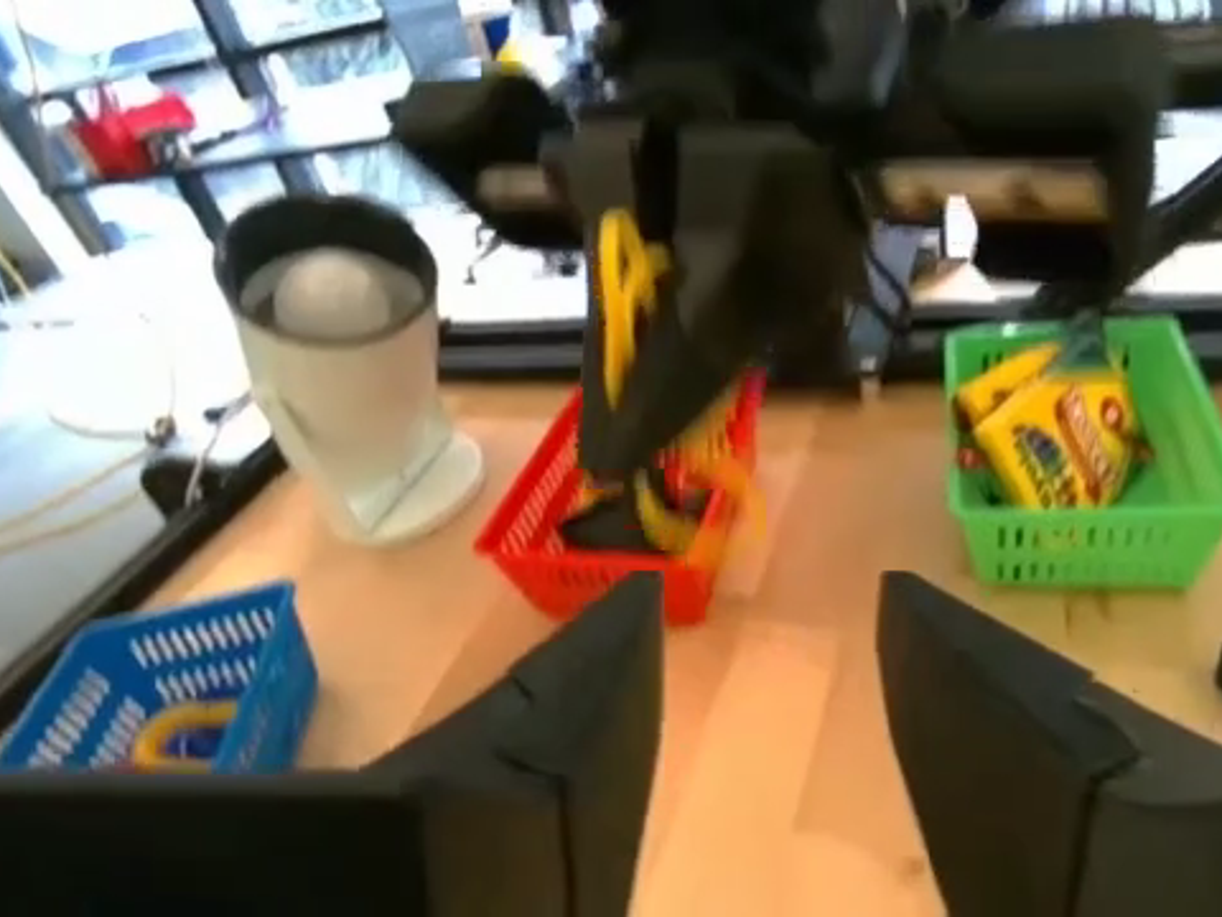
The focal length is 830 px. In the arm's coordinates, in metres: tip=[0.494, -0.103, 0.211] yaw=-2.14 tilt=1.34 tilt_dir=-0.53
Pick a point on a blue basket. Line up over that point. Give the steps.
Blue basket: pixel (212, 650)
Where the gripper would land: below the picture
Gap right in the picture ≈ -0.286 m
Gap up in the picture ≈ 0.209 m
Picture right, in the arm's axes = (cos(yaw), sin(yaw)) = (cos(-2.14), sin(-2.14)) = (-0.539, -0.842)
Picture up, in the arm's axes = (-sin(yaw), cos(yaw)) = (0.842, -0.539)
Move = gap right × picture right + gap up × picture up = -0.286 × (-0.539, -0.842) + 0.209 × (0.842, -0.539) = (0.330, 0.128) m
Target = tip + move = (0.494, -0.103) + (0.330, 0.128) = (0.824, 0.025) m
Length of the move = √(0.330² + 0.128²) = 0.354 m
Lined up before moving (within 0.02 m)? 0.354 ≥ 0.02, so no
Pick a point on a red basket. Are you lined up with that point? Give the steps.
Red basket: pixel (563, 576)
Where the gripper would land: below the picture
Gap right in the picture ≈ -0.100 m
Gap up in the picture ≈ 0.212 m
Picture right, in the arm's axes = (cos(yaw), sin(yaw)) = (cos(-2.14), sin(-2.14)) = (-0.539, -0.842)
Picture up, in the arm's axes = (-sin(yaw), cos(yaw)) = (0.842, -0.539)
Move = gap right × picture right + gap up × picture up = -0.100 × (-0.539, -0.842) + 0.212 × (0.842, -0.539) = (0.232, -0.030) m
Target = tip + move = (0.494, -0.103) + (0.232, -0.030) = (0.726, -0.133) m
Length of the move = √(0.232² + (-0.030)²) = 0.234 m
Lined up (within 0.02 m)? 0.234 ≥ 0.02, so no
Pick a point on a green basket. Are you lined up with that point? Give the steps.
Green basket: pixel (1134, 546)
Where the gripper would land: below the picture
Gap right in the picture ≈ 0.146 m
Gap up in the picture ≈ 0.185 m
Picture right, in the arm's axes = (cos(yaw), sin(yaw)) = (cos(-2.14), sin(-2.14)) = (-0.539, -0.842)
Picture up, in the arm's axes = (-sin(yaw), cos(yaw)) = (0.842, -0.539)
Move = gap right × picture right + gap up × picture up = 0.146 × (-0.539, -0.842) + 0.185 × (0.842, -0.539) = (0.077, -0.223) m
Target = tip + move = (0.494, -0.103) + (0.077, -0.223) = (0.571, -0.326) m
Length of the move = √(0.077² + (-0.223)²) = 0.236 m
Lined up (within 0.02 m)? 0.236 ≥ 0.02, so no
